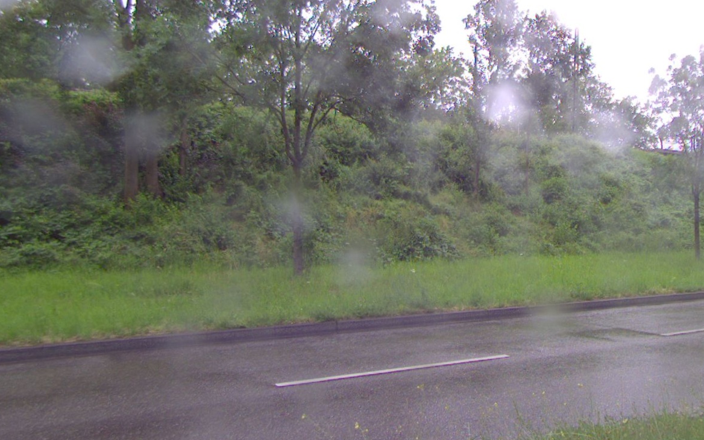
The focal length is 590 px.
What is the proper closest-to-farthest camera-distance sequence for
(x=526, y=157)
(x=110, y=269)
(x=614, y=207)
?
1. (x=110, y=269)
2. (x=614, y=207)
3. (x=526, y=157)

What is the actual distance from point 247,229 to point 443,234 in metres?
6.00

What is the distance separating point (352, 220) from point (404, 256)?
150 inches

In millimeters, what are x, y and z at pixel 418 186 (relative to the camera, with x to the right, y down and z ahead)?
(2549, -1225, 22291)

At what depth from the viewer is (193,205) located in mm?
18294

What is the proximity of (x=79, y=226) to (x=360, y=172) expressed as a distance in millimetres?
9435

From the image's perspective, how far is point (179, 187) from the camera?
19.2 metres

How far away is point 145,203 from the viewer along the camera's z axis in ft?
57.8

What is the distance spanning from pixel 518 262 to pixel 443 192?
24.0 ft

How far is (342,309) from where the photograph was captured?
10.1 metres

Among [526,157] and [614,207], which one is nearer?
[614,207]

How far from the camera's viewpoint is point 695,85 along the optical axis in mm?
17947

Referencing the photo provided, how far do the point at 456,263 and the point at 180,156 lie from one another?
9745mm

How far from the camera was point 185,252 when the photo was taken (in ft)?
51.5

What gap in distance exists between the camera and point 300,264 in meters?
14.2

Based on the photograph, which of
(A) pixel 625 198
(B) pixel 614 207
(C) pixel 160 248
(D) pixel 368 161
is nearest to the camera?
(C) pixel 160 248

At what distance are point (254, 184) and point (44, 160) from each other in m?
5.93

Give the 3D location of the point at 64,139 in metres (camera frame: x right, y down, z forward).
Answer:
(-8.63, -2.35, 19.25)

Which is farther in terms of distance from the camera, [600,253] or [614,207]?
[614,207]

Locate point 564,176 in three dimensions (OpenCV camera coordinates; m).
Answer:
(10.01, -1.94, 26.94)

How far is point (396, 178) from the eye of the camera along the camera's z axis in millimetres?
22738

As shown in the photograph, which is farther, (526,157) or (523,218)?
(526,157)

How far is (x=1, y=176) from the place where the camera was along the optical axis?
17289 mm
